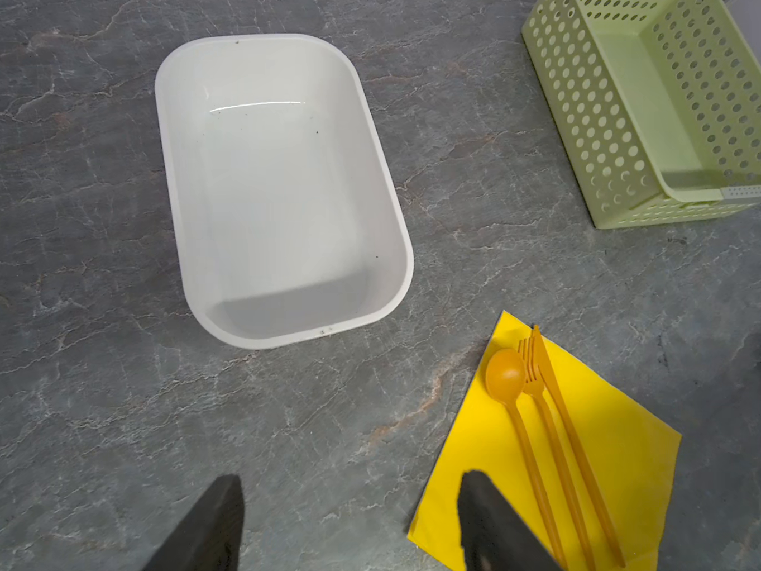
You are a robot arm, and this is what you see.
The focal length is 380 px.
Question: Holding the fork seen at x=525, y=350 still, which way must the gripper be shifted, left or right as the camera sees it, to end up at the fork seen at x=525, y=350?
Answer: Right.

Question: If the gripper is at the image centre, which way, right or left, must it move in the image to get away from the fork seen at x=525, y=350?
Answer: Left.

